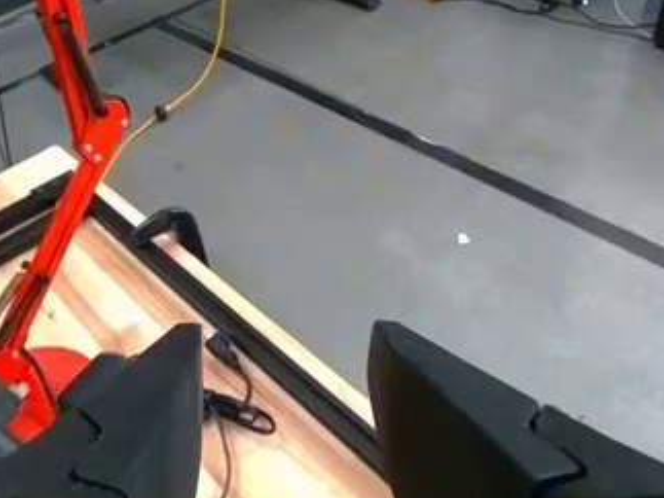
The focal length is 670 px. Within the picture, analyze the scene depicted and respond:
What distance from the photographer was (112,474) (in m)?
0.06

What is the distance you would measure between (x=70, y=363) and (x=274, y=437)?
0.20 meters

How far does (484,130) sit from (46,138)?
1657 millimetres

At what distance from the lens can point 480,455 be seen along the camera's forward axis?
7.1 centimetres

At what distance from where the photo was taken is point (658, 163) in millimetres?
2243

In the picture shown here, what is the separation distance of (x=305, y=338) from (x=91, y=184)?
127.4 cm

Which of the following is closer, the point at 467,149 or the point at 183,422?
the point at 183,422

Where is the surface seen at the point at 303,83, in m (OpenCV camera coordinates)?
(-0.126, -0.687, 2.766)

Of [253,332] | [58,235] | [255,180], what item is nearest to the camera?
[58,235]

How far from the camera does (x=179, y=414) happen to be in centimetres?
7.7

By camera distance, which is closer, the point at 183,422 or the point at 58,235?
the point at 183,422

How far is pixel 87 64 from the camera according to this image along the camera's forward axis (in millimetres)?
476

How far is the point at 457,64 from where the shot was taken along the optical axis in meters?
2.79

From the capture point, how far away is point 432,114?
99.88 inches

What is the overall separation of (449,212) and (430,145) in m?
0.37

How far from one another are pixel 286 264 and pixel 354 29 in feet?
5.12

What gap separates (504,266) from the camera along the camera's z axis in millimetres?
1929

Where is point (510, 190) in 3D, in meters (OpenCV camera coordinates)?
(0.546, -0.184, 2.181)

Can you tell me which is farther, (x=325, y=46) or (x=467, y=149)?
(x=325, y=46)

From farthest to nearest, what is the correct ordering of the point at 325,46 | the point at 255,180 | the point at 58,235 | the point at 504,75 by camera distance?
the point at 325,46
the point at 504,75
the point at 255,180
the point at 58,235

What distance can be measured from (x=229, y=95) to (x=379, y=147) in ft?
2.40

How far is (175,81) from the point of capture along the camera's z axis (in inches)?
112.55

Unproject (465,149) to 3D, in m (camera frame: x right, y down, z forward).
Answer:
(0.444, -0.341, 2.359)
